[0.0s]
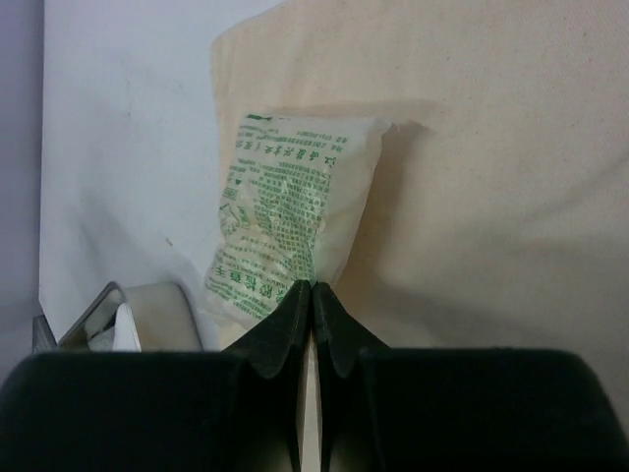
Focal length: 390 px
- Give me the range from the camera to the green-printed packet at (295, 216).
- around 0.146 m
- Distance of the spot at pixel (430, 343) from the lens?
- around 0.148 m
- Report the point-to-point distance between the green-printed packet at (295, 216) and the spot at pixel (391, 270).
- around 0.046 m
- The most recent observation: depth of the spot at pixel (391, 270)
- around 0.159 m
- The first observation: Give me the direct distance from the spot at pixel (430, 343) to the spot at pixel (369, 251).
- around 0.045 m
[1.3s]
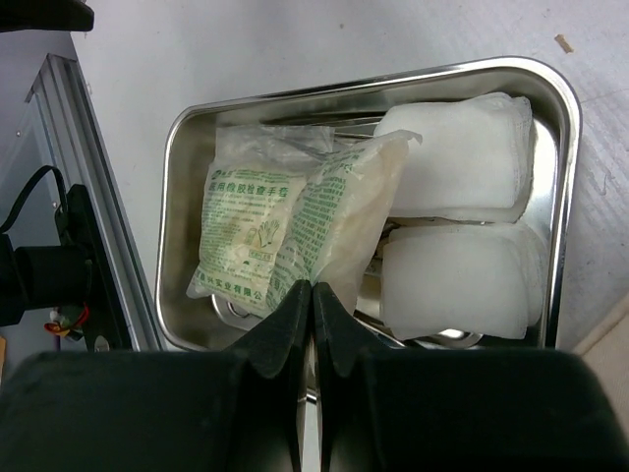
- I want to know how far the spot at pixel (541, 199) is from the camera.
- around 0.173 m
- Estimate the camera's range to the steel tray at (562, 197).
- around 0.148 m
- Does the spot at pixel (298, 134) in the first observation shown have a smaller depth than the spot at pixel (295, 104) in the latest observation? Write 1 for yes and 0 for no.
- 1
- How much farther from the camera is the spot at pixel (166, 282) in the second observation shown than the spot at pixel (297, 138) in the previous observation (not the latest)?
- 0.123 m
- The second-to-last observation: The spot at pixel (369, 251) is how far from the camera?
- around 0.167 m
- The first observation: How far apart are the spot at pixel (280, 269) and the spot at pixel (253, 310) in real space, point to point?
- around 0.023 m
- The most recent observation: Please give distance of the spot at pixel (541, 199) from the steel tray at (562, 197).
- around 0.025 m
